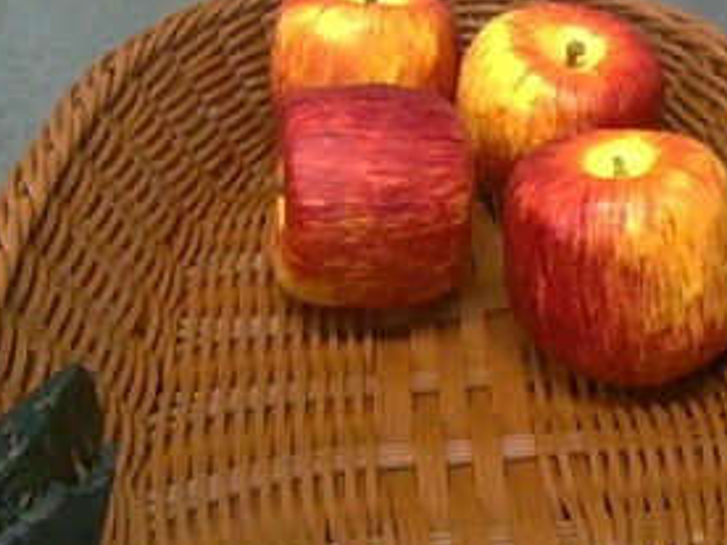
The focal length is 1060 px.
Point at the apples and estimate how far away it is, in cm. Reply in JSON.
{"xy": [620, 254], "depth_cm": 26.2}
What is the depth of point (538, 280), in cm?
27.6
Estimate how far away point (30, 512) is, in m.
0.083
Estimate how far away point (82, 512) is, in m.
0.092
